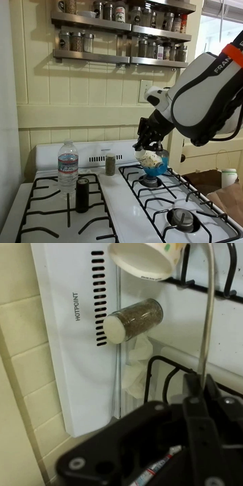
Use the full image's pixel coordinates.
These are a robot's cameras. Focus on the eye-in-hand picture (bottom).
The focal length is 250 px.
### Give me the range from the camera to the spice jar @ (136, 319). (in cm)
~33.1 cm

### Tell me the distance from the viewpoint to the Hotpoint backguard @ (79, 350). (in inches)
~16.4 in

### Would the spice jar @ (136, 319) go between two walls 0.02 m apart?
No

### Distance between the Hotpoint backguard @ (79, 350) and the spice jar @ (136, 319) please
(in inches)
~5.4 in

